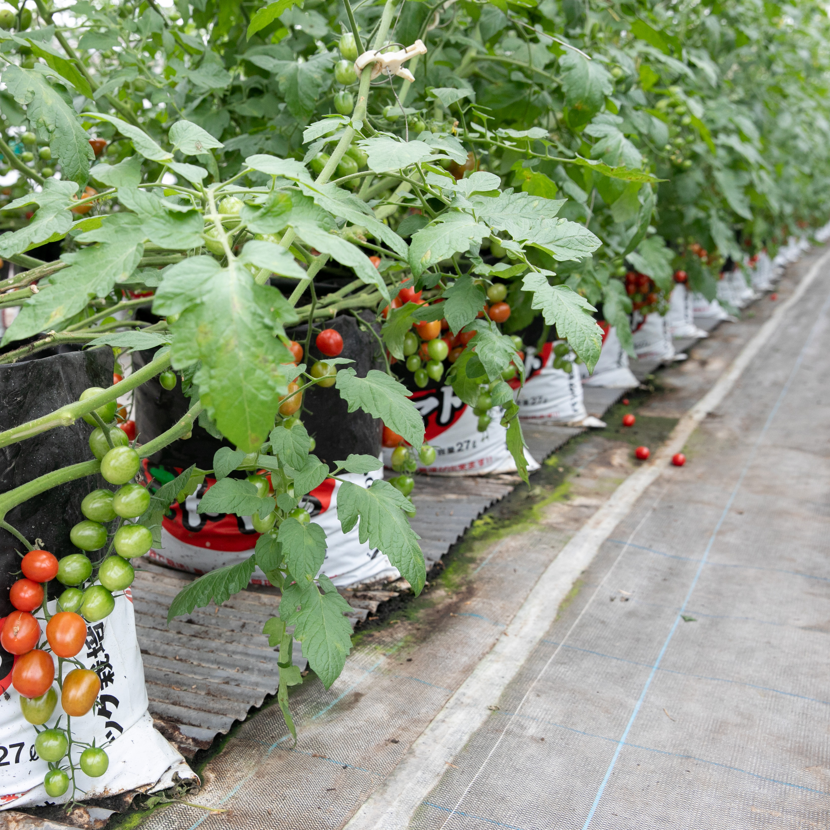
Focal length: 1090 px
Before I do anything, I need to know how wide the serrated leaf at pixel column 383, row 525 is. Give it in cm. -> About 5.4 centimeters
What is the longest dimension of the serrated leaf at pixel column 383, row 525? Give it in cm. -> About 11.4 centimeters
Roughly how far is the serrated leaf at pixel column 383, row 525 from the green leaf at pixel column 234, row 355 in the actual scene? Give it in cm. -> About 33.7 centimeters
